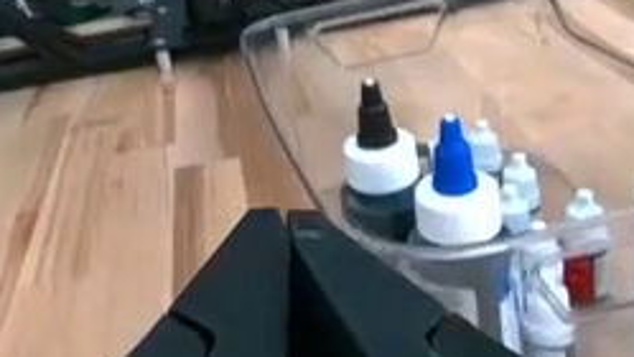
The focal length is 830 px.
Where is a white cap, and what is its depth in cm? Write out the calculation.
Location: (457, 220)
Endpoints: (416, 211), (500, 211)
Size in the image = 500 − 416 = 84 px
Physical size ≈ 2.7 cm
Depth = focal length × physical size / size in the image = 830 × 2.7 / 84 = 26.7 cm
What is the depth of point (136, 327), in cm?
40.0
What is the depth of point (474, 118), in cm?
54.0
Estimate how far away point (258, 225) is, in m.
0.10
